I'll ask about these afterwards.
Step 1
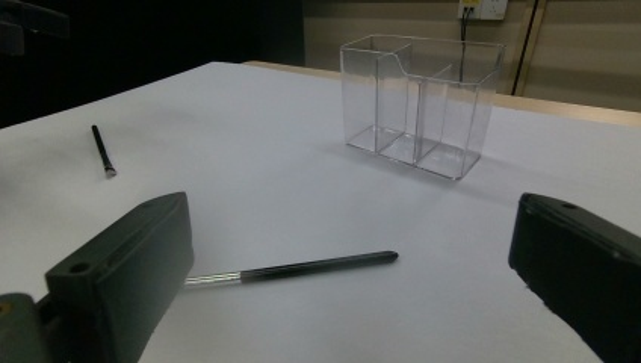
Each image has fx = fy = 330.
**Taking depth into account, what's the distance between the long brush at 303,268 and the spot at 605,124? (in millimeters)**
Looks like 357 millimetres.

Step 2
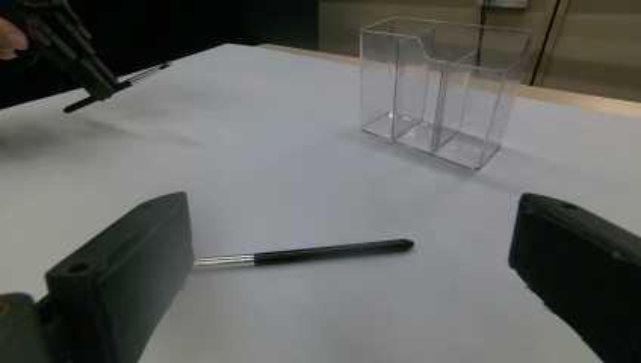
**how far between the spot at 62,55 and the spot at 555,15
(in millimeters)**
They're about 1478 millimetres apart.

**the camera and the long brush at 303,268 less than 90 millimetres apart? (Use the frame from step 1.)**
Nope

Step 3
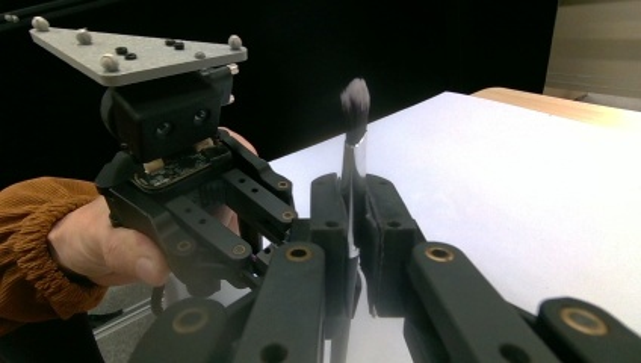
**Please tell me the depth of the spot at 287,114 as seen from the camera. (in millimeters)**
I'd estimate 914 millimetres.

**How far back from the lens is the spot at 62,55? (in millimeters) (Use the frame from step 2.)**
It's 322 millimetres away.

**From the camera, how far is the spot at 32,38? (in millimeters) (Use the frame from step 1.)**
Close to 762 millimetres.

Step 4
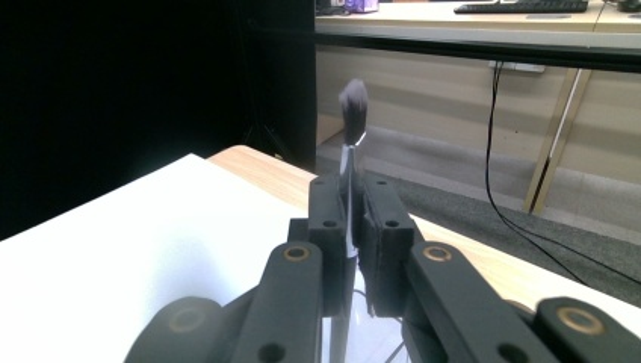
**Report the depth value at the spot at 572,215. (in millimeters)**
Estimated at 1366 millimetres.

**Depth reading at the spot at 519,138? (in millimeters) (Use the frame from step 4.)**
Maybe 1248 millimetres.

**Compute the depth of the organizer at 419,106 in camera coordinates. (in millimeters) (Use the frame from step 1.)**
About 270 millimetres from the camera.

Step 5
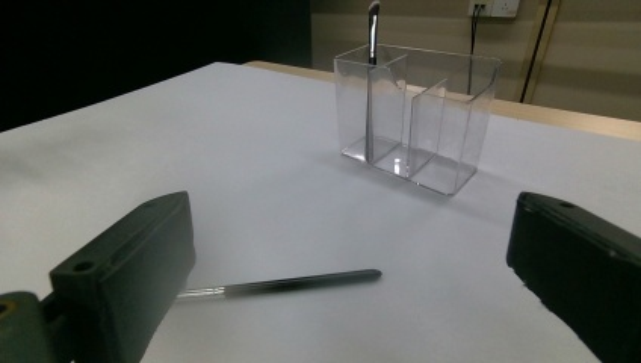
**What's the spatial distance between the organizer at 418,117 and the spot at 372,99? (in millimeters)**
About 44 millimetres apart.

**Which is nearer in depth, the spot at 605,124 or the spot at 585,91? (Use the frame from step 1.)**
The spot at 605,124 is nearer the lens.

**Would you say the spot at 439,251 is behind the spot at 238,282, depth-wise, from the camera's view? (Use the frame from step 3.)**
Nope

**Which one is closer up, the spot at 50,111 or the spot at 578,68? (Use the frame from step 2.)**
Should be the spot at 50,111.

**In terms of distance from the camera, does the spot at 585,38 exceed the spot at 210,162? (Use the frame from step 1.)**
Yep

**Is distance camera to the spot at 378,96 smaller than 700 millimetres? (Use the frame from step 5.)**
Yep

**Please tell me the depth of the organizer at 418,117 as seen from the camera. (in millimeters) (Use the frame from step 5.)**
Estimated at 260 millimetres.

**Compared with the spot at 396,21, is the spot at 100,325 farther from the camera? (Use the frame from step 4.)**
Nope

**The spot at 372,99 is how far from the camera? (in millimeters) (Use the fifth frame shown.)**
I'd estimate 283 millimetres.

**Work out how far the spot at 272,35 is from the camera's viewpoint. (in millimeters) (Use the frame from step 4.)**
Approximately 1198 millimetres.

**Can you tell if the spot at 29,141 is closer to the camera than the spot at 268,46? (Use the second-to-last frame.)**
Yep

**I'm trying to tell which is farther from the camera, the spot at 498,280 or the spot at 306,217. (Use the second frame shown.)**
It's the spot at 306,217.

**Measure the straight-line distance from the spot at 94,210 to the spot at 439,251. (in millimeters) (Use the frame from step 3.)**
185 millimetres

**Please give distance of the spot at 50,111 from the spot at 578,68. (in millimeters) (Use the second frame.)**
They're about 1570 millimetres apart.

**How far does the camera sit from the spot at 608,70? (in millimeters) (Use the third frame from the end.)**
Approximately 1273 millimetres.

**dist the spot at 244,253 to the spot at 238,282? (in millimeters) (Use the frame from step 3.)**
They're about 15 millimetres apart.

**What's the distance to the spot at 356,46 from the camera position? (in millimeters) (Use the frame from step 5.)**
It's roughly 1676 millimetres from the lens.

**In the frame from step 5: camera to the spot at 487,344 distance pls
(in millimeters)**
The spot at 487,344 sits about 175 millimetres away.

